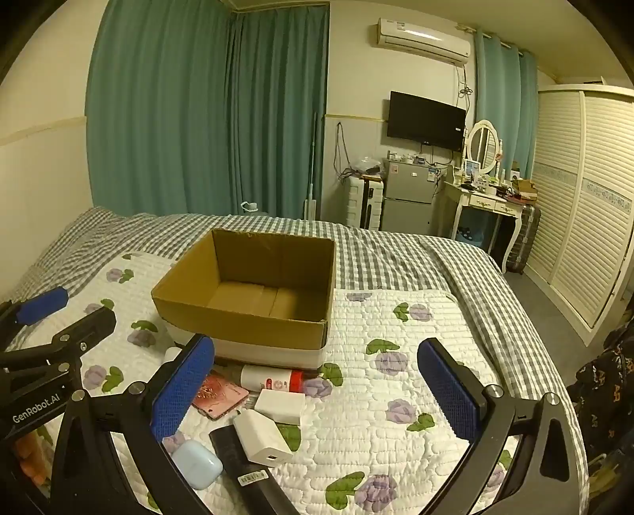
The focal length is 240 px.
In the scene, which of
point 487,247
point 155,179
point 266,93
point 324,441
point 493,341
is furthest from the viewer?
point 487,247

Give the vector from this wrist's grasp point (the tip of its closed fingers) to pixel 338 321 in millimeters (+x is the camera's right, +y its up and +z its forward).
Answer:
(35, -54, 260)

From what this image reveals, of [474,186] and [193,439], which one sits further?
[474,186]

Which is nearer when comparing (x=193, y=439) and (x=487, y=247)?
(x=193, y=439)

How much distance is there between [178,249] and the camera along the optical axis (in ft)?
1.642

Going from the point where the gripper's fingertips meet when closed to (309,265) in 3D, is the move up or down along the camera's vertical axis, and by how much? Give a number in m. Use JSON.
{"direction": "up", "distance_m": 0.038}

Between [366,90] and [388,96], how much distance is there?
0.675 feet

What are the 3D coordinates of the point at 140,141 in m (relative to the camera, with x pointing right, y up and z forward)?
(-0.994, 0.704, 0.977)

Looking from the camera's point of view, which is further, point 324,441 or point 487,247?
point 487,247

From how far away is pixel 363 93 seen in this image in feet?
5.705

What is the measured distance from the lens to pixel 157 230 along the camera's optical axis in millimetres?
555

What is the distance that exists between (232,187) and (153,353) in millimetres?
2259

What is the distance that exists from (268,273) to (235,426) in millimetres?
278

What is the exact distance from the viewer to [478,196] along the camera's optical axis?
1.587 meters

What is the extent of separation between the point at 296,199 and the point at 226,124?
1038 millimetres

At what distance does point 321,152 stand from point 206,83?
1.211m

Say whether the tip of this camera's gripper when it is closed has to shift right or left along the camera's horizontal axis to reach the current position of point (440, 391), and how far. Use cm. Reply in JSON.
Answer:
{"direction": "right", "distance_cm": 4.8}

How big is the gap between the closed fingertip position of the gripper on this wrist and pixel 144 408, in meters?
0.095

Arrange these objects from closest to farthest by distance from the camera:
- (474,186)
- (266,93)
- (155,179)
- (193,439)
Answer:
1. (193,439)
2. (155,179)
3. (474,186)
4. (266,93)

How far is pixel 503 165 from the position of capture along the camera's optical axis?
1.708 m

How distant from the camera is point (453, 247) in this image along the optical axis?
599 millimetres

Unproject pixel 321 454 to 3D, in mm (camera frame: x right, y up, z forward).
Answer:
(5, -188, 191)

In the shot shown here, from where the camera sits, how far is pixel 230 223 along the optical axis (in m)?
0.628

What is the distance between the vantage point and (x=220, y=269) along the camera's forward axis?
43.1 centimetres

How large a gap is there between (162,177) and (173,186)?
0.132m

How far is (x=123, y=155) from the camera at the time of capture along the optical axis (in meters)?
0.900

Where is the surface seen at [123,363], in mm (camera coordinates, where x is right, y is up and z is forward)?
(-262, -132, 234)
